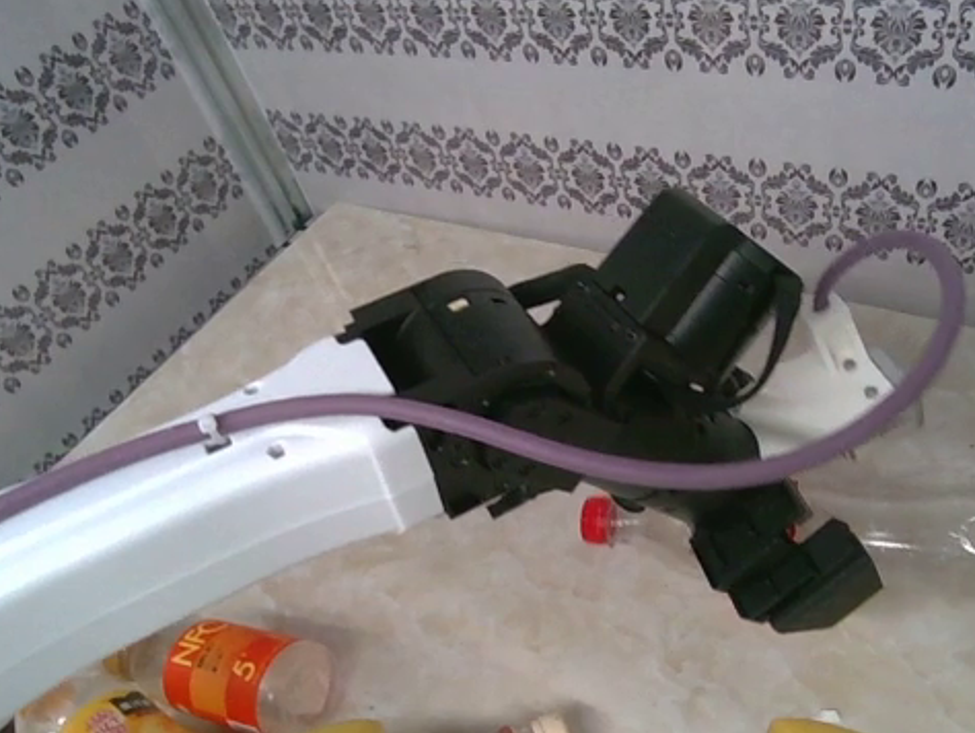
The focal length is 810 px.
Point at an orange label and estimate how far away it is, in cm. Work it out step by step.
Pixel: (214, 670)
Endpoints: (207, 720), (239, 624)
Span in the image = sqrt((239 - 207)^2 + (720 - 624)^2) = 101 px
True span: about 5.5 cm
Depth = focal length * true span / span in the image = 810 * 5.5 / 101 = 44.1 cm
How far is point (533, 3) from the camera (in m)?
0.584
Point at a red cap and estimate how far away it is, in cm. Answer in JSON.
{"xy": [591, 532], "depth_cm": 51.3}
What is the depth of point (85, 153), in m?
0.717
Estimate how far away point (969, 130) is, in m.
0.502
